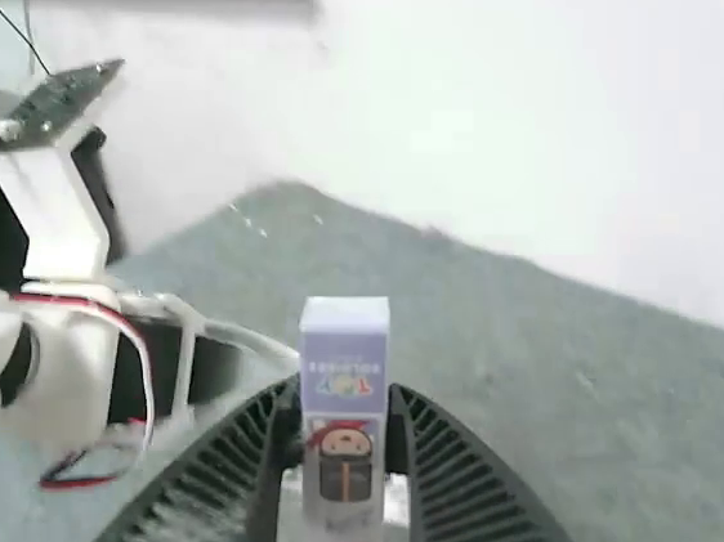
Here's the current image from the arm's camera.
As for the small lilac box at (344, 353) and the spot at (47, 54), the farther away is the spot at (47, 54).
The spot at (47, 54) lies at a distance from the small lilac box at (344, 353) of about 121 centimetres.
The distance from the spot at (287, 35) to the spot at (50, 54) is 66 centimetres.
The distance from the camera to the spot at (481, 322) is 49 centimetres.
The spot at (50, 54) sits 108 centimetres from the camera.
